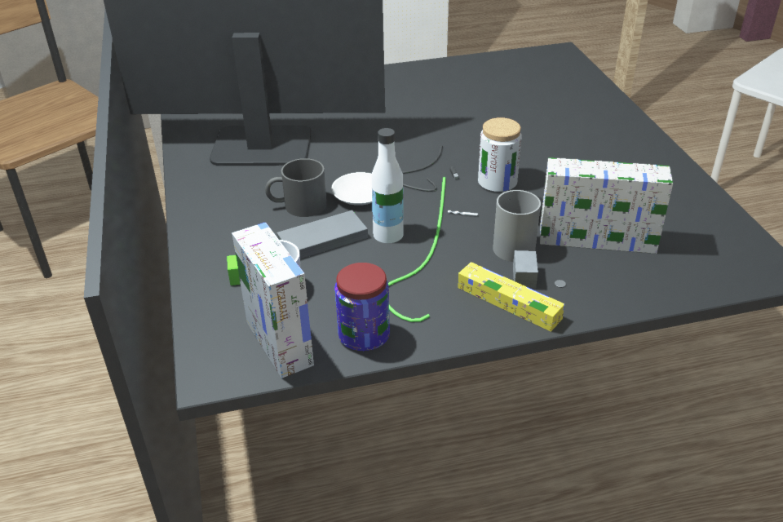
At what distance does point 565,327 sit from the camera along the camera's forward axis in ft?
4.66

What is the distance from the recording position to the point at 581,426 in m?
2.25

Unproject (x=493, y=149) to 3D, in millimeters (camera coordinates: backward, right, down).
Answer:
(-1684, 210, -228)

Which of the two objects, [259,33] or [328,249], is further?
[259,33]

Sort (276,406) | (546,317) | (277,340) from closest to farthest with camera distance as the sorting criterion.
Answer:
(277,340)
(546,317)
(276,406)

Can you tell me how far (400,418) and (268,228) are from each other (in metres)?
1.10

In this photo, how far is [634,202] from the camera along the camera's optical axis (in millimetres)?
1514

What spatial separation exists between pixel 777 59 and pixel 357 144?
188.0cm

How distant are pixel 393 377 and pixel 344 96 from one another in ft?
2.42

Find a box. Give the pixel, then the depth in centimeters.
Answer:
(274, 298), 123.2 centimeters

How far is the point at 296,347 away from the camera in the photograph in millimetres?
1311

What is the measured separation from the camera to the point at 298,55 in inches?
69.65

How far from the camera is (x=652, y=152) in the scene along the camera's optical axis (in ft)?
6.14

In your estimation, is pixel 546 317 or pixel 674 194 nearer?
pixel 546 317

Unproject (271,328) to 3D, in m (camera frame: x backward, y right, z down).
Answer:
(-1.285, -0.188, 0.105)

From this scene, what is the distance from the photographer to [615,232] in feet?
5.12

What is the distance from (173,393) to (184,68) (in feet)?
2.35

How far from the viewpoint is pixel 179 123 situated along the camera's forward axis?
2009 mm
